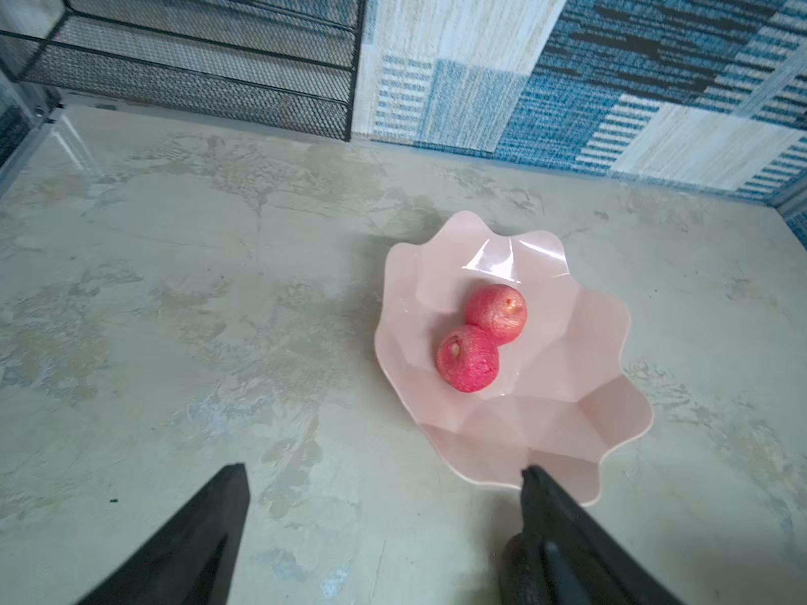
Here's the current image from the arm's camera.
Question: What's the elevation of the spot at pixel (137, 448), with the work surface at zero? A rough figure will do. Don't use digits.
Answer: zero centimetres

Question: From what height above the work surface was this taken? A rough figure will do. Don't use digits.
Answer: thirty-one centimetres

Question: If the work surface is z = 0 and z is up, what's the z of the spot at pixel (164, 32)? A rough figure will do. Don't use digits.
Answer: eight centimetres

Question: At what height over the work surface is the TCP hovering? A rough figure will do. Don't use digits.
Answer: twenty-one centimetres

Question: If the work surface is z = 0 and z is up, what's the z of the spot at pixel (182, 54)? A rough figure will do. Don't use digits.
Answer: six centimetres

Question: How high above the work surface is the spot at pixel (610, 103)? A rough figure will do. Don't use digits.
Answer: nine centimetres

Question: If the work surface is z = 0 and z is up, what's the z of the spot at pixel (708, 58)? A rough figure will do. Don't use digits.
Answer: sixteen centimetres

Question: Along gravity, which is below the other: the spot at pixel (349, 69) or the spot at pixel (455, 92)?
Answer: the spot at pixel (455, 92)

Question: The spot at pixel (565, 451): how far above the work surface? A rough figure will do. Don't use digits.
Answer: four centimetres

